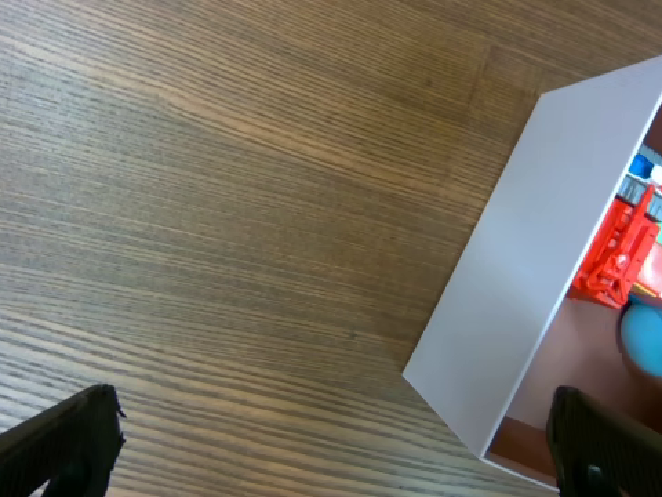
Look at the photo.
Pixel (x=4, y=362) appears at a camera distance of 9.0 inches.
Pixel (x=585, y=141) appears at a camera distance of 8.2 inches.
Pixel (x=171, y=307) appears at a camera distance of 9.5 inches.
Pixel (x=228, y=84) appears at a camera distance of 9.2 inches.
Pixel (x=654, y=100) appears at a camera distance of 7.0 inches.
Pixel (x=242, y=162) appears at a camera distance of 9.4 inches.
